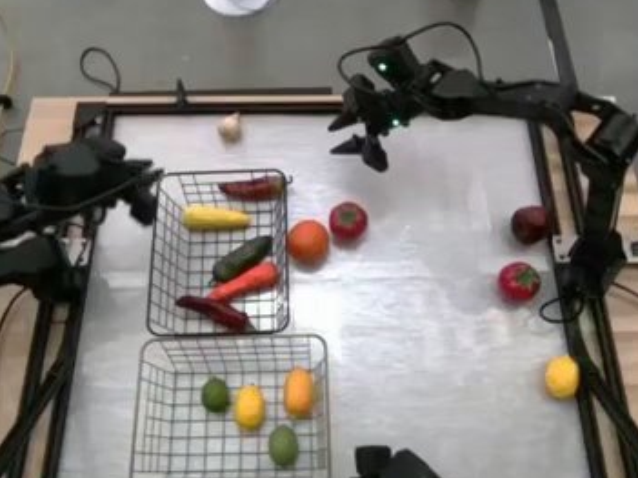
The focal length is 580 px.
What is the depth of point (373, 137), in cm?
98.3
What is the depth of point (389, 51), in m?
0.898
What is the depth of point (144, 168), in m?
0.948
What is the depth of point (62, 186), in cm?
75.1
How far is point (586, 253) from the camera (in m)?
0.903
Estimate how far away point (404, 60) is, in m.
0.898
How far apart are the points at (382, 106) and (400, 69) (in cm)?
7.6
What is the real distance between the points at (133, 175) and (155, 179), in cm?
5.7
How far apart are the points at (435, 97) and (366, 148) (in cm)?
14.3
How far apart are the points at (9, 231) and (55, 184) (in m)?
0.089
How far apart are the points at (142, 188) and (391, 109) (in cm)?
41.2
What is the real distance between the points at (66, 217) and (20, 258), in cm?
15.6
